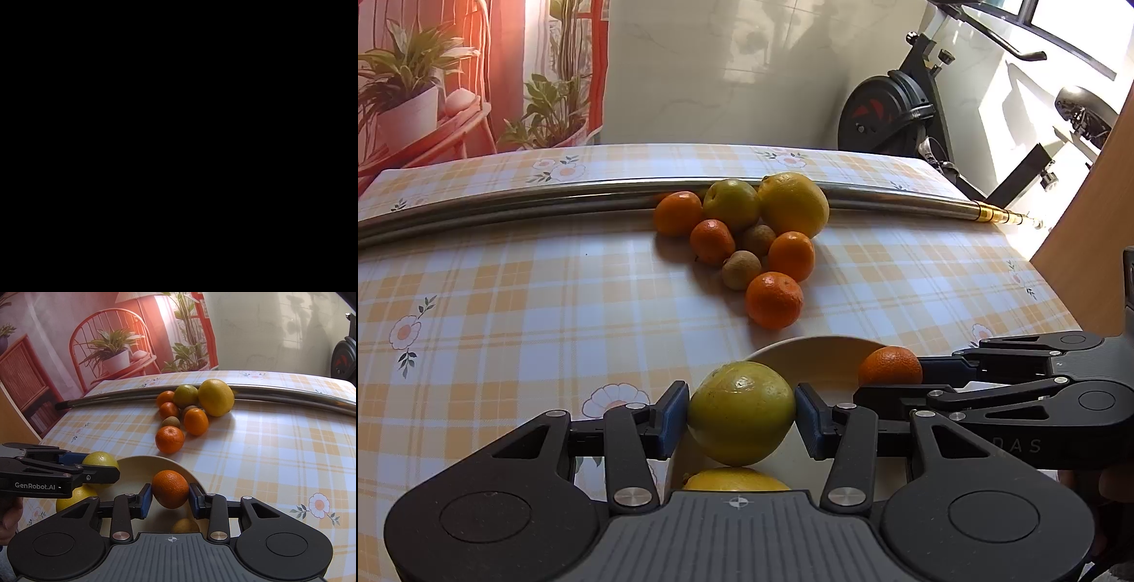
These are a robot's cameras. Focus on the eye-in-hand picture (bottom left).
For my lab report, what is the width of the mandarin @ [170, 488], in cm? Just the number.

3

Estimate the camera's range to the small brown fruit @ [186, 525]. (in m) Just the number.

0.14

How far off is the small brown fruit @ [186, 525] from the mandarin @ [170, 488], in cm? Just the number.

4

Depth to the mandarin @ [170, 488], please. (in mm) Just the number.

123

